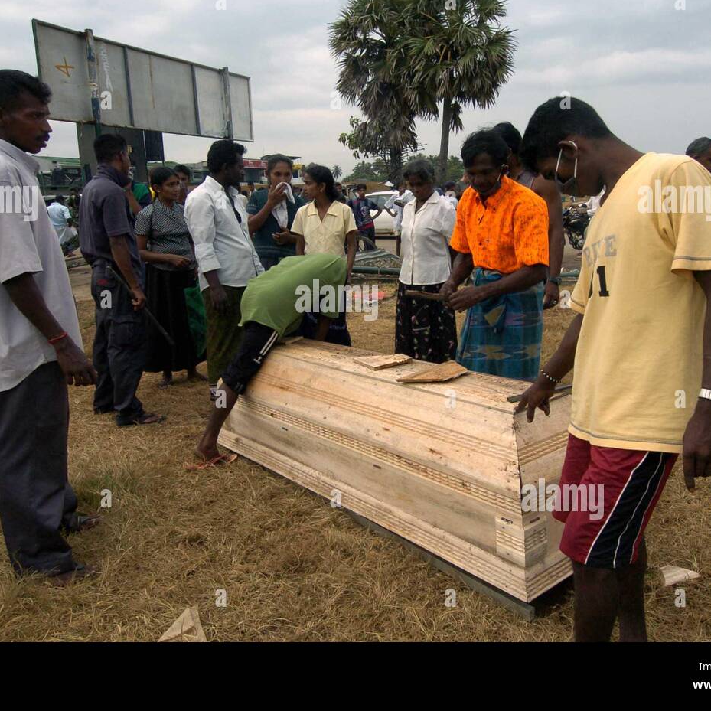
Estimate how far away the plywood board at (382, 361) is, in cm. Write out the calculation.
Edges: (354, 362), (412, 360)
Physical span ~ 29.1 cm
Apparent span = sqrt((412 - 354)**2 + (362 - 360)**2) = 58 px
Focal length ~ 630 px
Depth = focal length * physical span / apparent span = 630 * 29.1 / 58 = 316.1 cm
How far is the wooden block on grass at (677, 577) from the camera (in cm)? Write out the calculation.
Edges: (661, 581), (700, 574)
Physical span ~ 15.4 cm
Apparent span = sqrt((700 - 661)**2 + (581 - 574)**2) = 40 px
Depth = focal length * physical span / apparent span = 630 * 15.4 / 40 = 242.6 cm
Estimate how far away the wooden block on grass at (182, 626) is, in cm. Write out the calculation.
Edges: (158, 638), (206, 638)
Physical span ~ 17.3 cm
Apparent span = 206 - 158 = 48 px
Depth = focal length * physical span / apparent span = 630 * 17.3 / 48 = 227.1 cm
